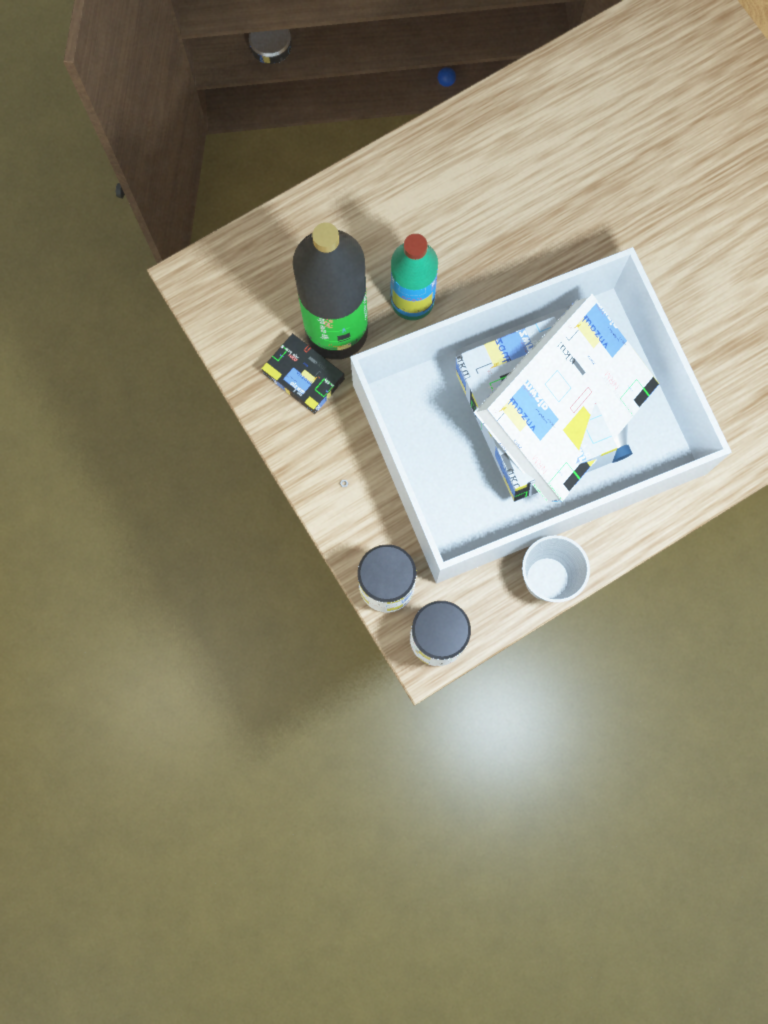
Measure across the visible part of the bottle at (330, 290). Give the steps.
Physical size ≈ 8.4 cm
Edge pixels: (298, 293), (365, 288)
Apparent size = √((365 − 298)² + (293 − 288)²) = 67 px
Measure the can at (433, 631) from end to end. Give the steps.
Physical size ≈ 7.3 cm
Edge pixels: (412, 624), (468, 642)
Apparent size = √((468 − 412)² + (642 − 624)²) = 59 px
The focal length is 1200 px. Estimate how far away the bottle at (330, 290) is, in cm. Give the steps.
Depth = focal length × physical size / apparent size = 1200 × 8.4 / 67 = 150.4 cm
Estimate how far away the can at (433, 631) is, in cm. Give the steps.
Depth = focal length × physical size / apparent size = 1200 × 7.3 / 59 = 148.5 cm
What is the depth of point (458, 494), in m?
1.627
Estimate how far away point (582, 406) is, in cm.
153.1
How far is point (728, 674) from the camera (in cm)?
238.2
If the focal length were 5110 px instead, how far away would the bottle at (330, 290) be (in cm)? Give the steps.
Depth = focal length × physical size / apparent size = 5110 × 8.4 / 67 = 640.7 cm
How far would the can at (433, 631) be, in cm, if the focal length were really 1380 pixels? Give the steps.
Depth = focal length × physical size / apparent size = 1380 × 7.3 / 59 = 170.7 cm
